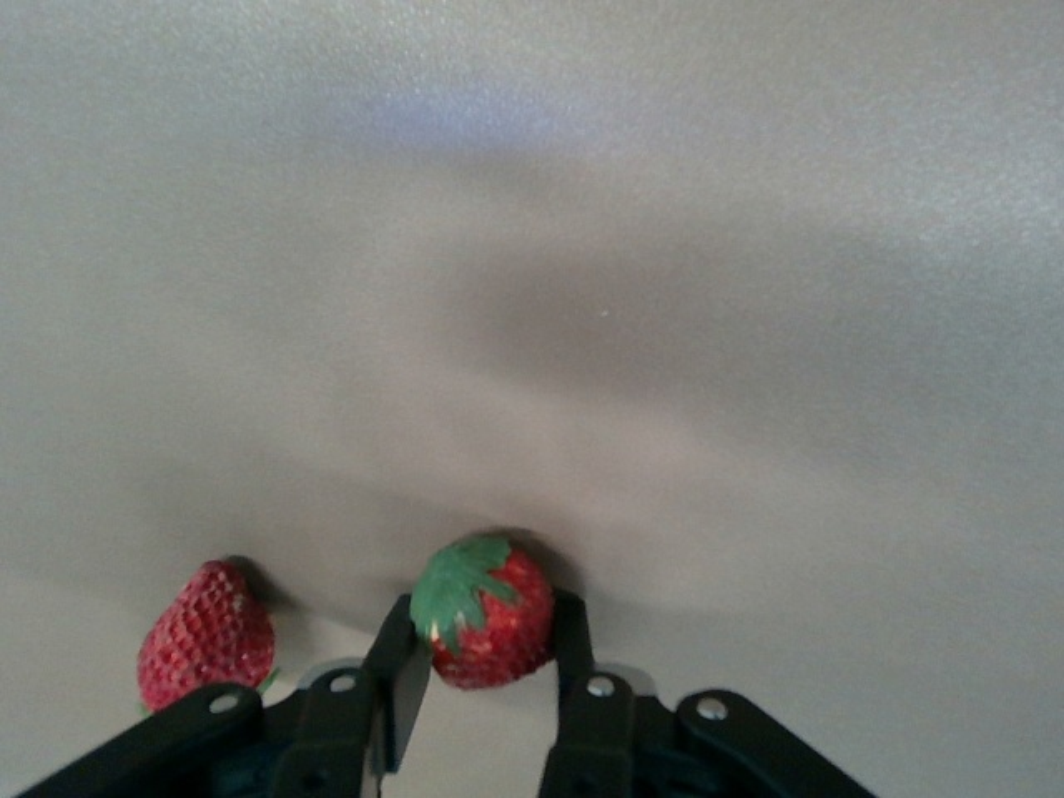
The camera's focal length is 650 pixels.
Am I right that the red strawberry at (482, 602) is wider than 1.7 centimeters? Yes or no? Yes
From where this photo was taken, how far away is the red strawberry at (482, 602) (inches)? I'd estimate 5.4 inches.
